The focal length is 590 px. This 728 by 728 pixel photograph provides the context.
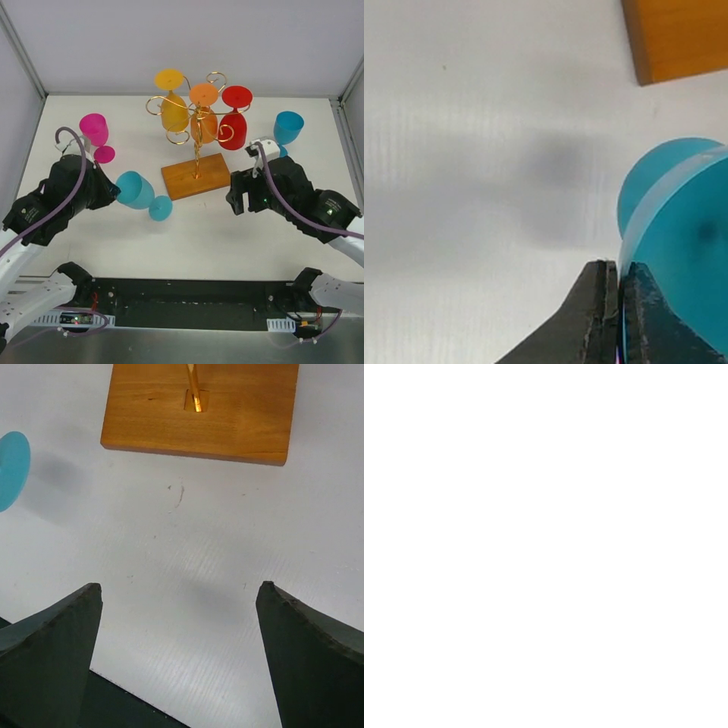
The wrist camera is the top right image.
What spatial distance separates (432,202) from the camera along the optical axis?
0.365 meters

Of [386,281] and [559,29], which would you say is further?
[559,29]

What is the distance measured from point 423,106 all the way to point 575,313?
0.912ft

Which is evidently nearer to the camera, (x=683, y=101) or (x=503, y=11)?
(x=503, y=11)

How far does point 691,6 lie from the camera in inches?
15.48

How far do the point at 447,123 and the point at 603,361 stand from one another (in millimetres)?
296

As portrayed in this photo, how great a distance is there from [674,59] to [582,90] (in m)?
0.065

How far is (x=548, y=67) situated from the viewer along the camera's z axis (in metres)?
0.385

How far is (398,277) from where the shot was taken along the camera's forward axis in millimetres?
360

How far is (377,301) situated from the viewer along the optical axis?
0.357 m

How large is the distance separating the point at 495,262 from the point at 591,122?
11.0 cm

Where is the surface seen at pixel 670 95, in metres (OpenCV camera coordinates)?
(0.088, -0.061, 0.413)

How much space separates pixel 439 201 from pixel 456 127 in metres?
0.045

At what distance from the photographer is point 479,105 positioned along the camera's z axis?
0.373 m

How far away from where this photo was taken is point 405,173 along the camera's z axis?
1.183ft

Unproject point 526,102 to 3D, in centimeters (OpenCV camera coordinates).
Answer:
(-1.1, -5.0, 38.1)

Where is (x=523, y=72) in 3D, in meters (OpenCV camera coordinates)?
(-0.013, -0.068, 0.380)

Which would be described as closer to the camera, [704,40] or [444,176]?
[444,176]

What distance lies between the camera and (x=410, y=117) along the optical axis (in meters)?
0.361

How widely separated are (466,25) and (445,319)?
17.9 cm

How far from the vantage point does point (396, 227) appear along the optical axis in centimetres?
35.9
